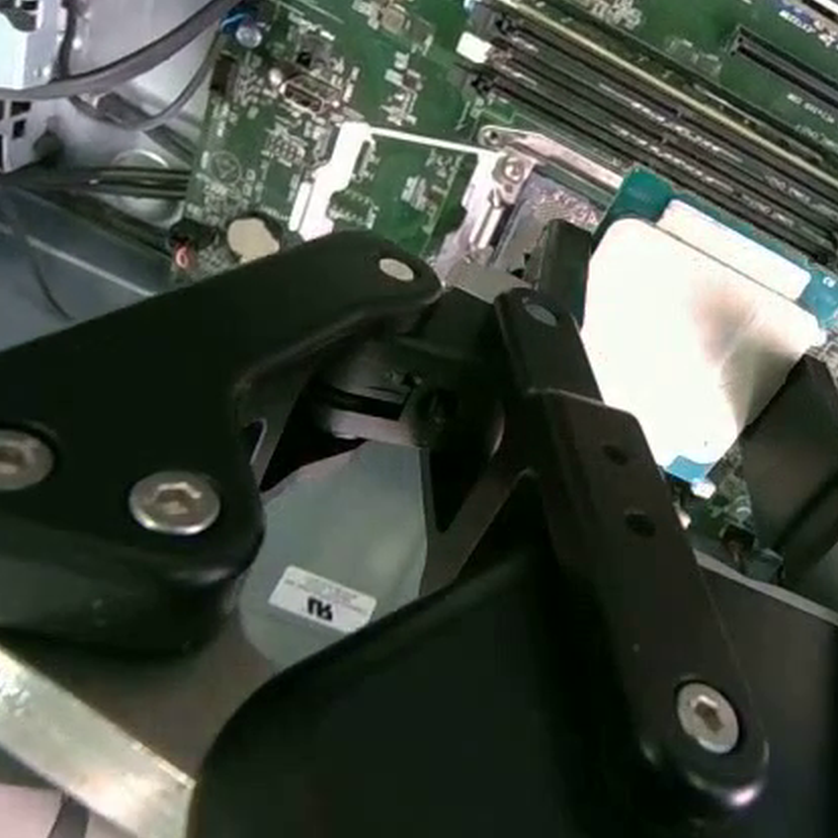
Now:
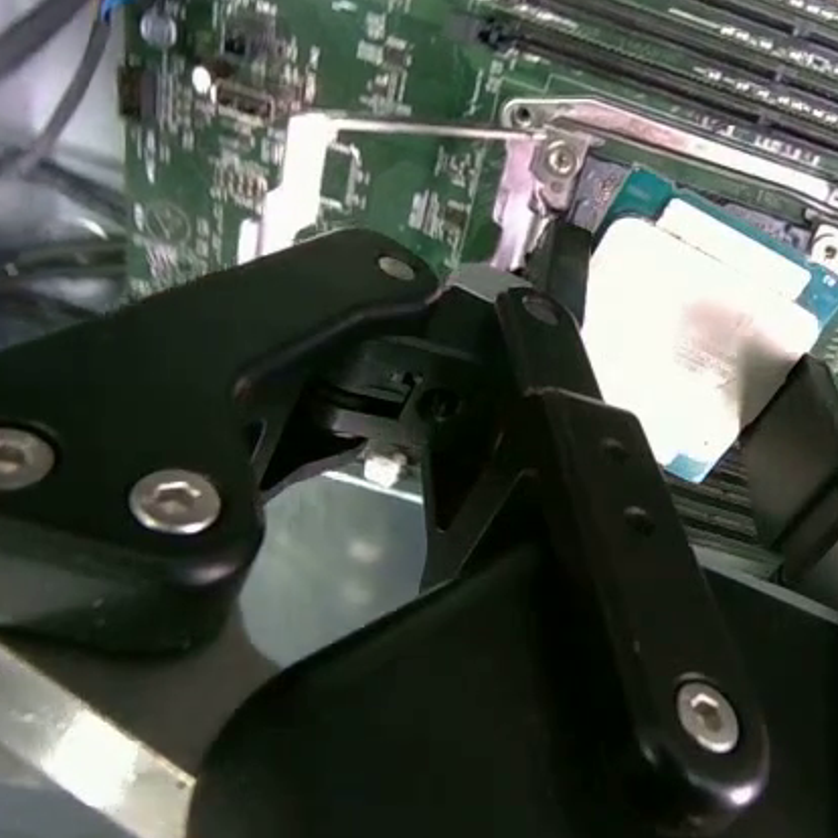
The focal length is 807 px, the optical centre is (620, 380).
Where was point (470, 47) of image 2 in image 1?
[464, 88]
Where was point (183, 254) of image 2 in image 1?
[231, 192]
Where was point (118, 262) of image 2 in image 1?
[178, 189]
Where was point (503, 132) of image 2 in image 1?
[477, 148]
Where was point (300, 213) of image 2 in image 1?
[338, 182]
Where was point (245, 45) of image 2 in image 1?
[311, 59]
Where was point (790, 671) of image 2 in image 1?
on the gripper
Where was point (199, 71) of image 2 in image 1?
[275, 71]
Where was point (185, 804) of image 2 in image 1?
on the gripper
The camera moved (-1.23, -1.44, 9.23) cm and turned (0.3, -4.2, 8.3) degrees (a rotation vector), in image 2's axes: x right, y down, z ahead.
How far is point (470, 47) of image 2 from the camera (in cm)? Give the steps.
Match in image 1: (464, 88)
Lens distortion: small
With the camera's turn undone = (464, 88) rotated by (-0.3, 4.2, -8.3) degrees = (485, 117)
Disparity in y = 117 − 47 = 70 px
Pixels from centre = 117 − 380 = -263 px
Depth = (focal length × move down − pixels from centre × move ahead) / disparity = (807 × (-1.44) − (-263) × 9.23) / 70 = (-1162.08 − (-2427.49)) / 70 = 1265.41 / 70 = 18.1 cm
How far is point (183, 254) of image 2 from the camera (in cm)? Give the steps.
Match in image 1: (231, 192)
Lens distortion: small
With the camera's turn undone = (231, 192) rotated by (-0.3, 4.2, -8.3) degrees = (280, 254)
Disparity in x = 280 − 183 = 97 px
Pixels from centre = 280 − 620 = -340 px
Depth = (focal length × move right − pixels from centre × move ahead) / disparity = (807 × (-1.23) − (-340) × 9.23) / 97 = (-992.61 − (-3138.2)) / 97 = 2145.59 / 97 = 22.1 cm
